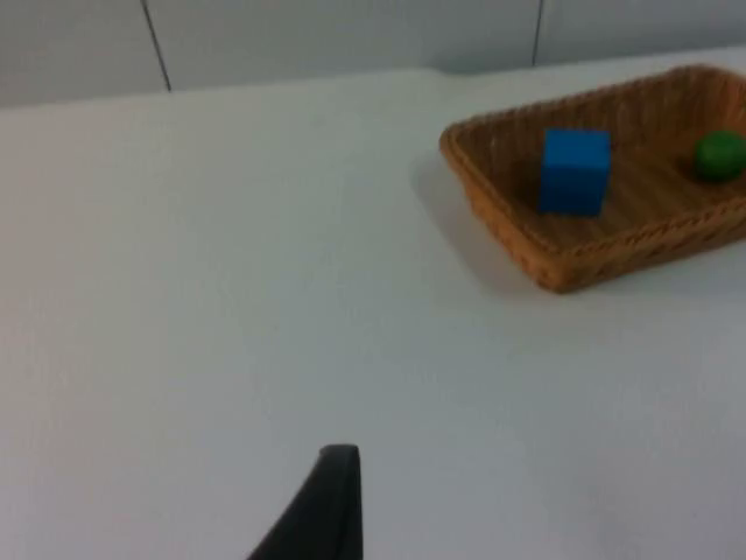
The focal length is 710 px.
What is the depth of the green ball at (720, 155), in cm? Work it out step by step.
Real size ≈ 4.1 cm
Edges: (720, 131), (720, 181)
Size in the image = 181 - 131 = 50 px
Distance from the camera = focal length × real size / size in the image = 710 × 4.1 / 50 = 58.2 cm
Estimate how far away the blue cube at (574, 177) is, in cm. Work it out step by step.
Real size ≈ 6.8 cm
Edges: (573, 213), (577, 130)
Size in the image = √((577 - 573)² + (213 - 130)²) = 83 px
Distance from the camera = focal length × real size / size in the image = 710 × 6.8 / 83 = 58.2 cm
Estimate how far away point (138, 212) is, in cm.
63.0
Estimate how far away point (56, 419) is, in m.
0.478
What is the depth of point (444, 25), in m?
0.773
